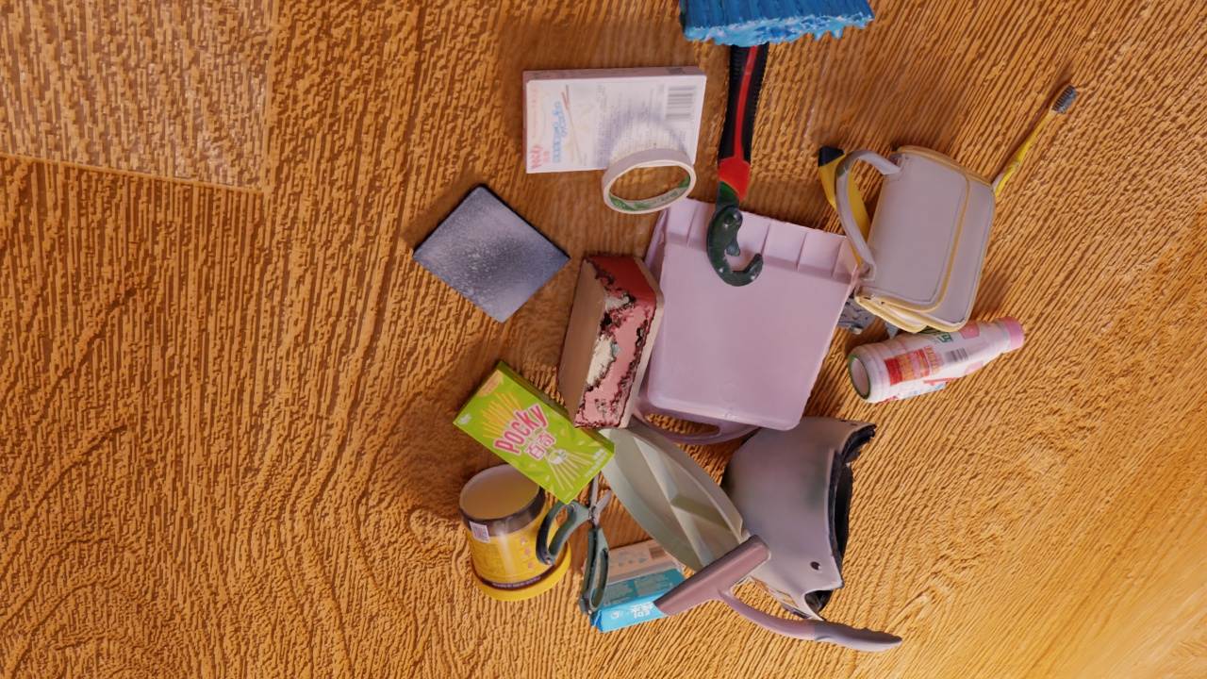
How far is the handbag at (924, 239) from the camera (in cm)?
83.0
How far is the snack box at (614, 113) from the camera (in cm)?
75.2
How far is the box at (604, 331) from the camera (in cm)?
86.0
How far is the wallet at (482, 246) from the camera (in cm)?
81.5
